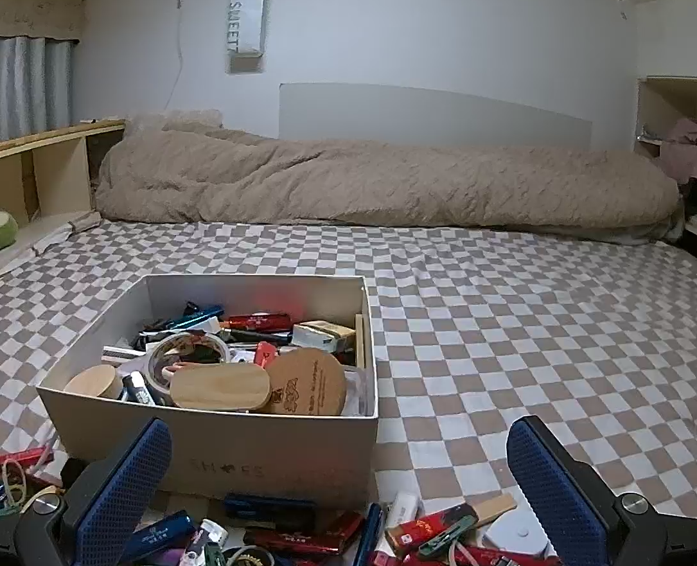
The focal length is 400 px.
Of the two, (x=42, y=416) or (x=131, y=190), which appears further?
(x=131, y=190)

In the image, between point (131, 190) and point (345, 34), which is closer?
point (131, 190)

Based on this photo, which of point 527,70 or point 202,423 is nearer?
point 202,423

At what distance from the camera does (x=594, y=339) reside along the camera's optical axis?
0.567 metres

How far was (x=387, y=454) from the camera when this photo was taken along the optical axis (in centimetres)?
37.3

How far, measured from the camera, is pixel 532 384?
0.472 m

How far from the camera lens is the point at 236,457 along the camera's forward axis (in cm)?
28.1

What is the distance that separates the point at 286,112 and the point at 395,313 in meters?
0.938

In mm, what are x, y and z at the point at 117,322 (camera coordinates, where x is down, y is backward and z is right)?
(45, -422, -281)

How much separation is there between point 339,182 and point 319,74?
45.3 cm

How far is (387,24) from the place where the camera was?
3.744 feet

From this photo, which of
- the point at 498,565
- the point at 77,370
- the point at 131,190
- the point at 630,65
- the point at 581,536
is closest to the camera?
the point at 581,536

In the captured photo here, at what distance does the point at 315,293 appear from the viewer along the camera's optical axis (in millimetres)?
509

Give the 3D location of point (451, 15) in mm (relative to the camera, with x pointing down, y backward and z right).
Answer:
(-935, -1117, 360)

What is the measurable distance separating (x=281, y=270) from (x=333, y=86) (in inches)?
31.01

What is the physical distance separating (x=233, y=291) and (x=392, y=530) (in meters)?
0.357

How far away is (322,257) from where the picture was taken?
84.7 centimetres

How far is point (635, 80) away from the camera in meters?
1.145

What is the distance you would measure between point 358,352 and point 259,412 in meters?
0.160

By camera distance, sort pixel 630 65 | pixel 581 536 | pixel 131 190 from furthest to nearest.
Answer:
pixel 630 65 → pixel 131 190 → pixel 581 536

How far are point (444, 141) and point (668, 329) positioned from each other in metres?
0.967

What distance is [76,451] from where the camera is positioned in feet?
0.963

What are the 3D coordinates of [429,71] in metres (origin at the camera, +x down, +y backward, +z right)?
(-0.728, -1.206, 0.278)
